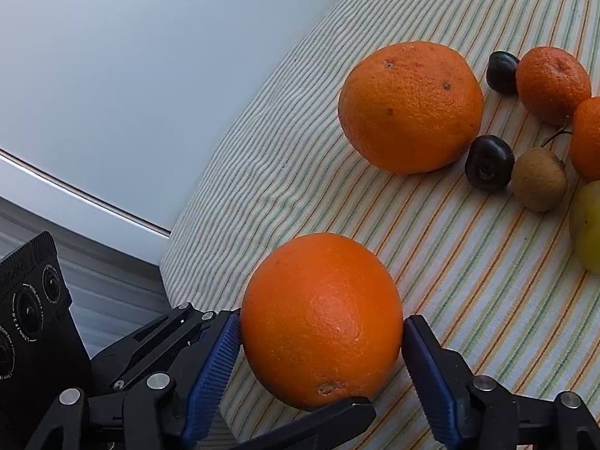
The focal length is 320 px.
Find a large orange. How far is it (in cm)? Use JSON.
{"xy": [322, 304], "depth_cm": 9.5}
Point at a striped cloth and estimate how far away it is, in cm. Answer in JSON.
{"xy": [279, 178], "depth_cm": 22.5}
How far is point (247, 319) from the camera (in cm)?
10.6
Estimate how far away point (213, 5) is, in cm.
24.2
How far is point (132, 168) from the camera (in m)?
0.278
